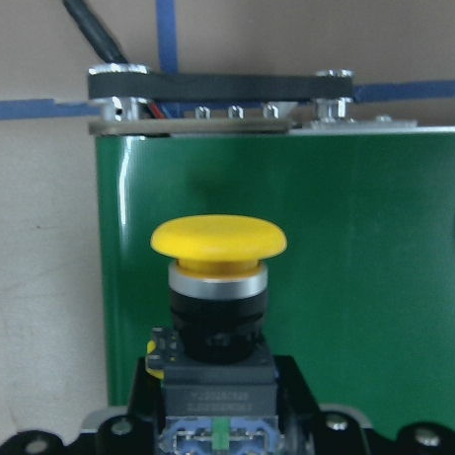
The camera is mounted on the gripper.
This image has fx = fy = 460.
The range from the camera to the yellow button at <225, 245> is 133 millimetres.
